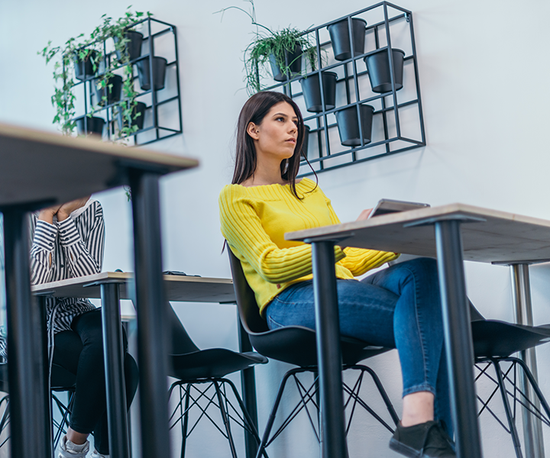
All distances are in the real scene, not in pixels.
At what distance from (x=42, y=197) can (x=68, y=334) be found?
1.62m

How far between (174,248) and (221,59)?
101 centimetres

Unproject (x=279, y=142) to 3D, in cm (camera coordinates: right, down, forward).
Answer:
(2, -30, 224)

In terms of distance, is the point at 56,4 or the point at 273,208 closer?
the point at 273,208

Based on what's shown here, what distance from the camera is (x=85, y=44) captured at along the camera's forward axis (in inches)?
145

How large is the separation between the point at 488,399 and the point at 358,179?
103cm

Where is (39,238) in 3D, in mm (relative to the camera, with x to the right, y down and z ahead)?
(-867, 35, 2350)

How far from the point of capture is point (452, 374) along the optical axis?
1181 mm

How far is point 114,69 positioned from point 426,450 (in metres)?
2.86

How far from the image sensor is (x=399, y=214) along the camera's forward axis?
4.25ft

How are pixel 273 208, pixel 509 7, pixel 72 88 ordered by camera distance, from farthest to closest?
pixel 72 88, pixel 509 7, pixel 273 208

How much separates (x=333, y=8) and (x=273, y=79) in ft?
1.39

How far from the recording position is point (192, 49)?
3.41m

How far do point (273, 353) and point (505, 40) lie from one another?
59.1 inches

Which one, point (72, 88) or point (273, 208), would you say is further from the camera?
point (72, 88)

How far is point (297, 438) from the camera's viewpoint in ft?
9.16

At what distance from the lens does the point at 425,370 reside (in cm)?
138

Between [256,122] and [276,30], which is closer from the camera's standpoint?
[256,122]

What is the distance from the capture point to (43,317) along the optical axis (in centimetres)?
209

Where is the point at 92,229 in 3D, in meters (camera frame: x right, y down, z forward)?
(-0.74, 0.00, 2.57)

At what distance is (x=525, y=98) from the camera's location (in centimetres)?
234

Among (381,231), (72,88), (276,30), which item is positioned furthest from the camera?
(72,88)

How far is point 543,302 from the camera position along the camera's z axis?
229 cm
